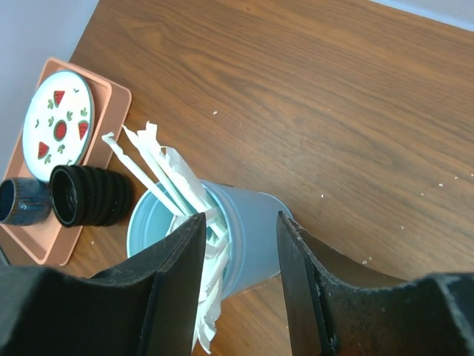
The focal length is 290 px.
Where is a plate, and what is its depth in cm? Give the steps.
Pixel: (58, 126)
Opposite edges: (40, 179), (76, 73)
Size in the image = √((76 − 40)² + (179 − 73)²) = 112 px
Actual size ≈ 20.5 cm
Distance = focal length × actual size ÷ size in the image = 290 × 20.5 ÷ 112 = 53.1 cm
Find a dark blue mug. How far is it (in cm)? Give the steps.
Pixel: (25, 202)
Opposite edges: (25, 177), (25, 225)
Size in the image = 225 − 177 = 48 px
Actual size ≈ 8.3 cm
Distance = focal length × actual size ÷ size in the image = 290 × 8.3 ÷ 48 = 50.1 cm
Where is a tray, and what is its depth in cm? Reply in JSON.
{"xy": [48, 241], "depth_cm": 52.9}
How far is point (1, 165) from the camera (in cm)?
64.8
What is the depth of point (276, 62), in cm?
38.2
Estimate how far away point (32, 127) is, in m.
0.573
